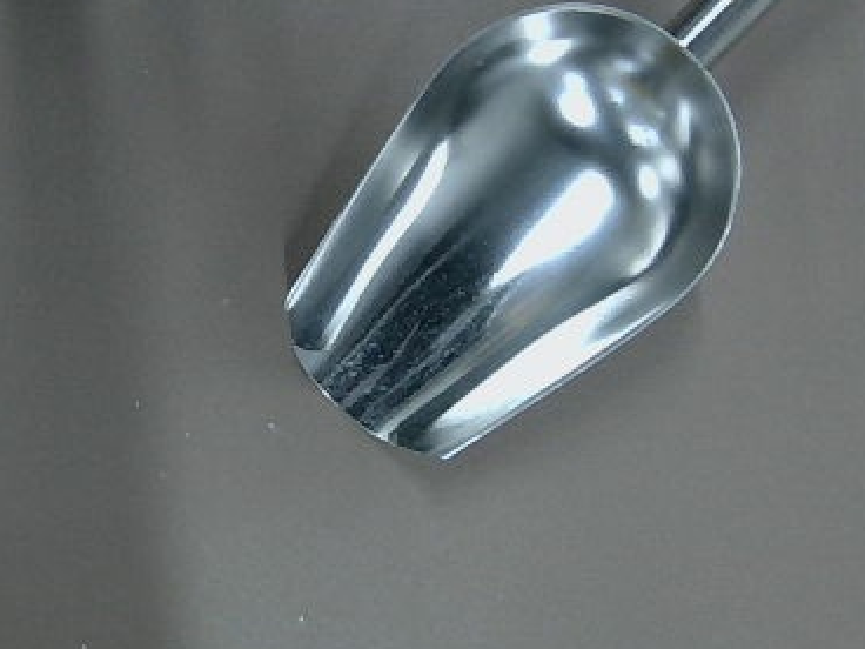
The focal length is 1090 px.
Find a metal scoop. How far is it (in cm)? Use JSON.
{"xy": [520, 238], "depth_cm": 32.9}
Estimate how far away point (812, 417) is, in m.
0.36
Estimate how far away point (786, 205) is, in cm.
35.8
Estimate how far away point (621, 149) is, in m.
0.33
